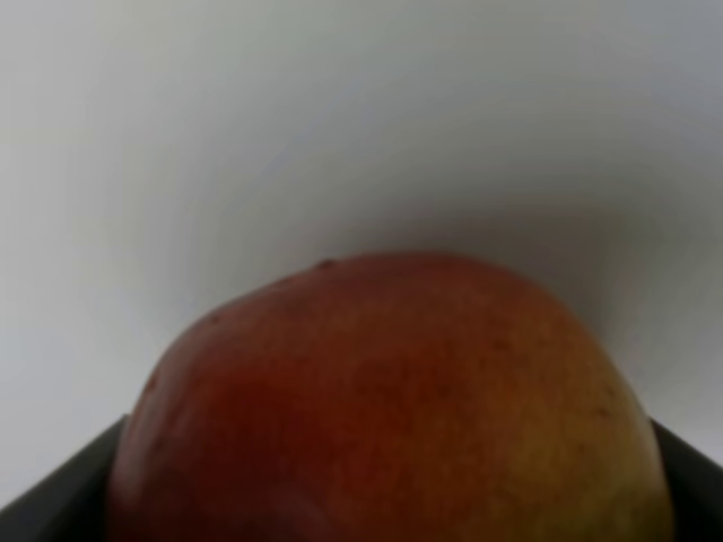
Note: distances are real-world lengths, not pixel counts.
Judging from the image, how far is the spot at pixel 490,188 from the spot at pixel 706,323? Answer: Around 1.9 in, point to point.
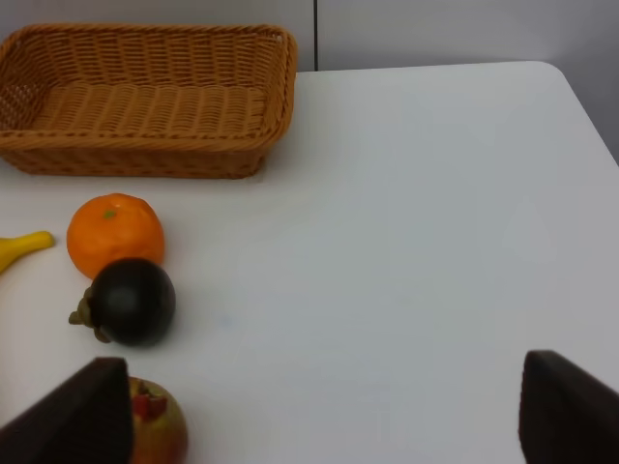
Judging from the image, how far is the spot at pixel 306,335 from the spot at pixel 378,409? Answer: Around 3.0 in, point to point.
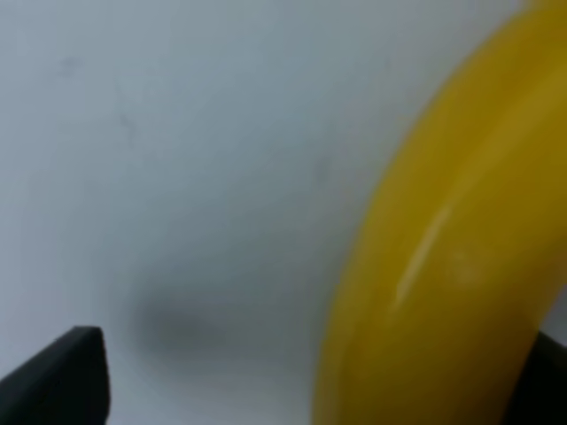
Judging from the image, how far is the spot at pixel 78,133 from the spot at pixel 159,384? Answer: Around 2.6 in, point to point.
